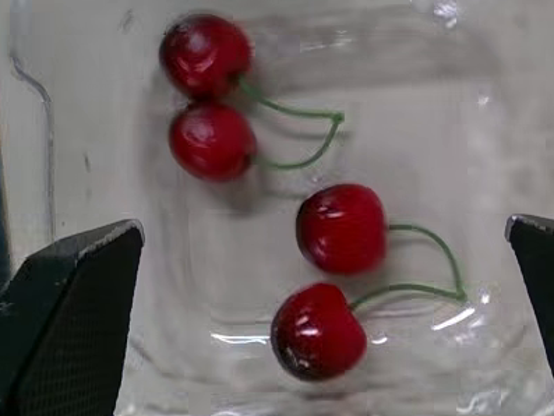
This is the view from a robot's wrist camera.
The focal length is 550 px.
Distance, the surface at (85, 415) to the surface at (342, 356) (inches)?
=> 4.5
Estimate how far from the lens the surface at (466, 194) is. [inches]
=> 7.7
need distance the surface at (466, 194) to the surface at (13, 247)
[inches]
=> 6.9
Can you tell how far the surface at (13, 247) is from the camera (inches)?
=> 8.5
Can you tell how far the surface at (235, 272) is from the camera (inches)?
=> 8.1
